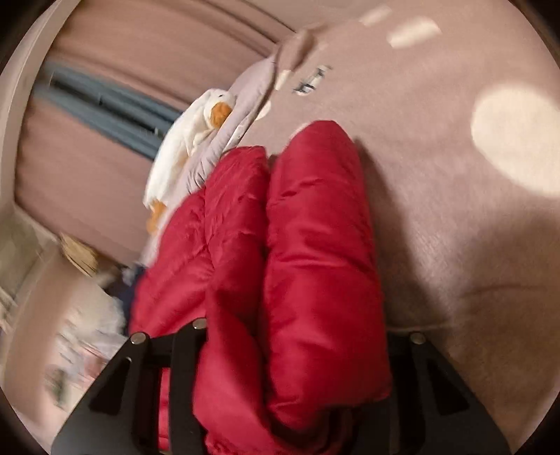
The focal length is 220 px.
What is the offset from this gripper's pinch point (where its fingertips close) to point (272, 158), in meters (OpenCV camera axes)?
(-0.013, -0.140, 0.174)

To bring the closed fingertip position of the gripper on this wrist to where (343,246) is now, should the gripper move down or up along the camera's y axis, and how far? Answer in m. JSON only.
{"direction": "up", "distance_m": 0.029}

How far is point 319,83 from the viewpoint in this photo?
27.9 cm

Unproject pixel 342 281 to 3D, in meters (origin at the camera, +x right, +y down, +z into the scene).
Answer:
(0.023, 0.019, 0.077)

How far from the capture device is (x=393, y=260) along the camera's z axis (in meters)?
0.101

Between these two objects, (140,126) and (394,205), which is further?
(140,126)

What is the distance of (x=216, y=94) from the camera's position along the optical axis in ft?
2.416

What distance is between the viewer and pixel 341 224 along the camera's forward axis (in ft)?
0.304

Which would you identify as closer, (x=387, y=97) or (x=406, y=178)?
(x=406, y=178)

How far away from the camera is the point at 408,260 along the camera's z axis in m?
0.093

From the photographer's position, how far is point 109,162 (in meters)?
1.143

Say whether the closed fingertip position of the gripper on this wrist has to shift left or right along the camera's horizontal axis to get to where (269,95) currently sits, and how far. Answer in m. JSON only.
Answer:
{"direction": "left", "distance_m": 0.031}

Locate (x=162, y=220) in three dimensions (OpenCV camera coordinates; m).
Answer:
(-0.464, -0.035, 0.757)

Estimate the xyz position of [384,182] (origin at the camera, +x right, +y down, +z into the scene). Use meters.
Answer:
(0.066, -0.030, 0.123)

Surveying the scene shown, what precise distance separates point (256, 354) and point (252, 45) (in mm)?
1565

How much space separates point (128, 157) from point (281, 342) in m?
1.640

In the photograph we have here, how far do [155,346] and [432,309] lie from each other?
0.395 feet

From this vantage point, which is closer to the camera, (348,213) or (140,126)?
(348,213)

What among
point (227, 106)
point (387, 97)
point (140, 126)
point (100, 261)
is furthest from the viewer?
point (100, 261)

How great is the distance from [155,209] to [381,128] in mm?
935

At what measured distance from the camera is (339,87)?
22.2cm

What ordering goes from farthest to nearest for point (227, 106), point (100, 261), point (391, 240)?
point (100, 261)
point (227, 106)
point (391, 240)

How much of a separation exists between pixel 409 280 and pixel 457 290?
0.086 feet

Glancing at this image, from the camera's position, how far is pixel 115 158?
1148 mm

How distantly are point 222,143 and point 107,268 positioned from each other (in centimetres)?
191.7

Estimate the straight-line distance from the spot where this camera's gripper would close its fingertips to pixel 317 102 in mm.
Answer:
251

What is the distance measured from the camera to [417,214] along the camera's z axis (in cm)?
9.7
